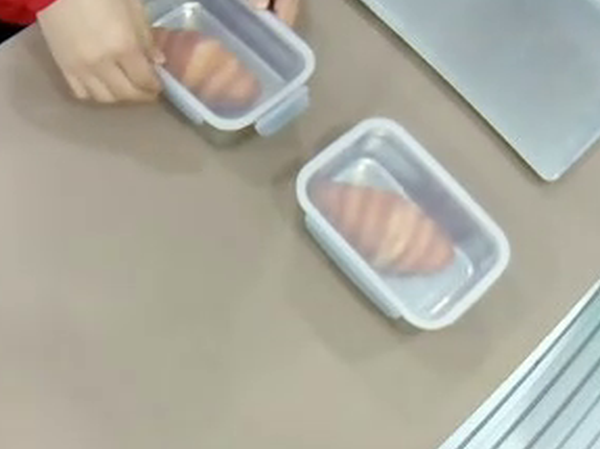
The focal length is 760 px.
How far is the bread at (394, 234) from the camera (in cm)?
73.0
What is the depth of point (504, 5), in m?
0.812
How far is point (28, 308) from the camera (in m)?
0.676
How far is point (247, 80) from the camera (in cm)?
74.9
